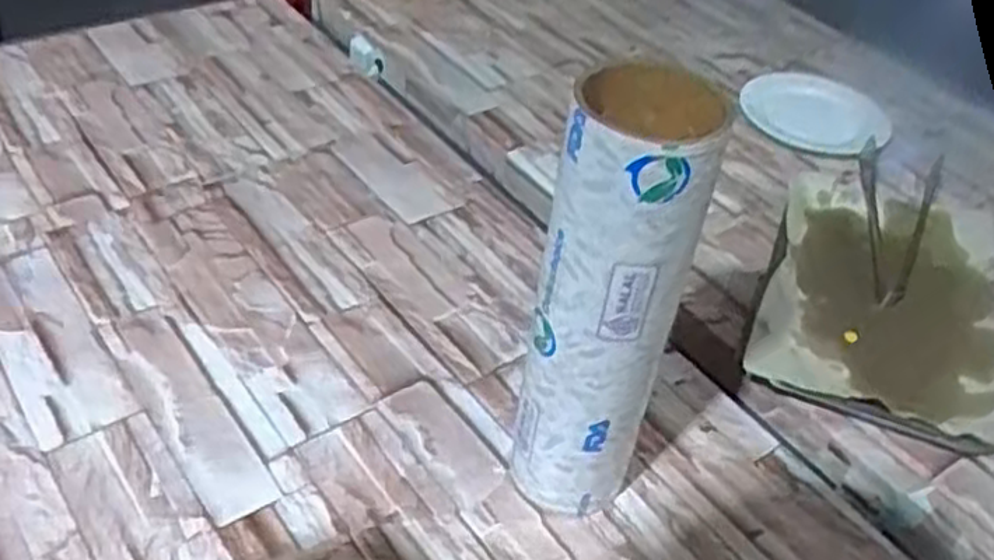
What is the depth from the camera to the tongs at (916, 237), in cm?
94.1
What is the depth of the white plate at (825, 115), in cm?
109.5
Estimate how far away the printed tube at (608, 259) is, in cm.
59.9
